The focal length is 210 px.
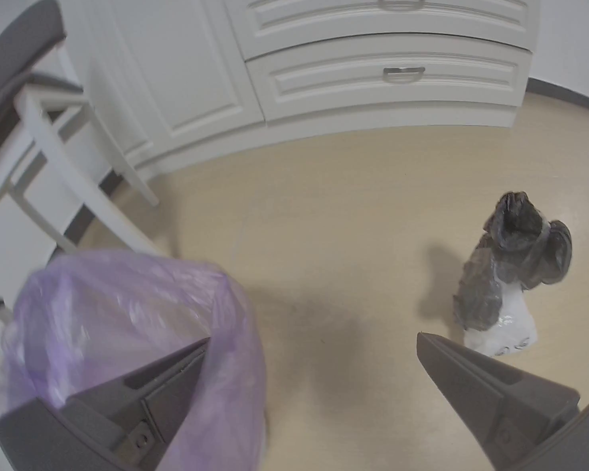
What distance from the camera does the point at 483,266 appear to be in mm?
146

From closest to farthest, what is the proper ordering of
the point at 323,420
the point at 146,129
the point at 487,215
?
the point at 323,420
the point at 487,215
the point at 146,129

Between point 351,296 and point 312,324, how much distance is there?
0.07 metres

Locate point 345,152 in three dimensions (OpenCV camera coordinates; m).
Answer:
(0.131, -0.218, 0.504)

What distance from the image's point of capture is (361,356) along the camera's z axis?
227 mm

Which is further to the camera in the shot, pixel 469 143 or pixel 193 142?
pixel 193 142

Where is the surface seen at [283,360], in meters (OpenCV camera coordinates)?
(-0.018, 0.168, 0.254)

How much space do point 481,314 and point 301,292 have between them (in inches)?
9.20

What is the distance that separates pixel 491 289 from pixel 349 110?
0.56 m

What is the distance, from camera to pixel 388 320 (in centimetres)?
24.3

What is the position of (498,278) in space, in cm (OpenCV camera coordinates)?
(18.4, 4.0, 13.2)

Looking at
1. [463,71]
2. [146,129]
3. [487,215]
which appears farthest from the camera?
[146,129]

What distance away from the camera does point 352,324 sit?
25.5 centimetres

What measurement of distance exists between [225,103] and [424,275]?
65.7cm

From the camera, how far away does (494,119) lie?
40.2 cm

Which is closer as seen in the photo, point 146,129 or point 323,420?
point 323,420

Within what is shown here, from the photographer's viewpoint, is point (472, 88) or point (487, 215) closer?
point (487, 215)

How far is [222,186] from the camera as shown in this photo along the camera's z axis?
0.57 meters

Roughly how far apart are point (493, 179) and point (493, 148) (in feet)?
0.51

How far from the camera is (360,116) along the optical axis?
52.6cm

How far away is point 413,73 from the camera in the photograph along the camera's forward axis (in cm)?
38.6

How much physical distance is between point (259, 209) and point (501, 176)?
1.817 ft

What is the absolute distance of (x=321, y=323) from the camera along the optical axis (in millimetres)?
269
